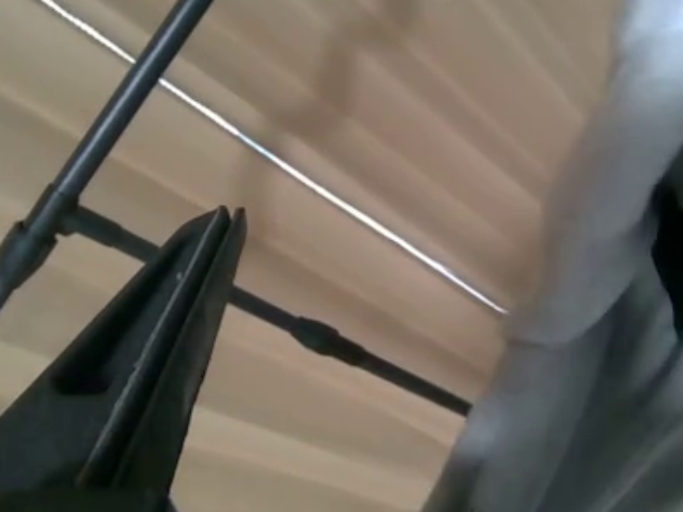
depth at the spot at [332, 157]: 0.845 m
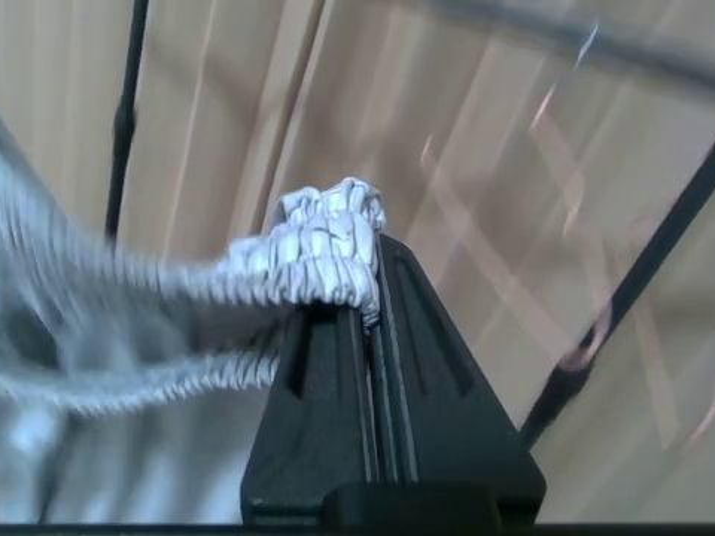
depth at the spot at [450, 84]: 0.713 m
